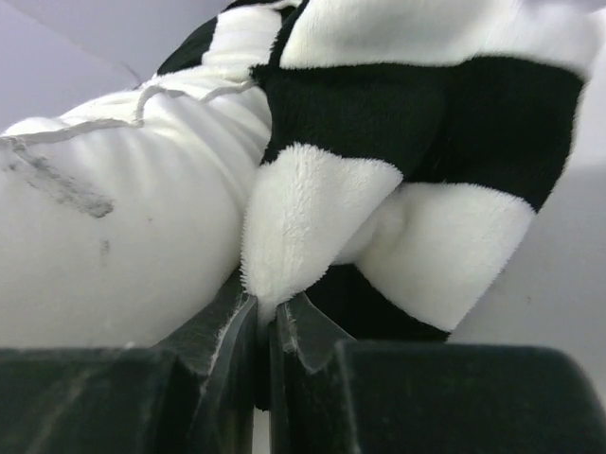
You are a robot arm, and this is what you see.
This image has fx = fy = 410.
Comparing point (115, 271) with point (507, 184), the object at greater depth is point (507, 184).
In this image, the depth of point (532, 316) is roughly 24.6 cm.
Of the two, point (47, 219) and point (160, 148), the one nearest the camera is point (47, 219).
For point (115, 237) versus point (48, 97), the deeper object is point (48, 97).
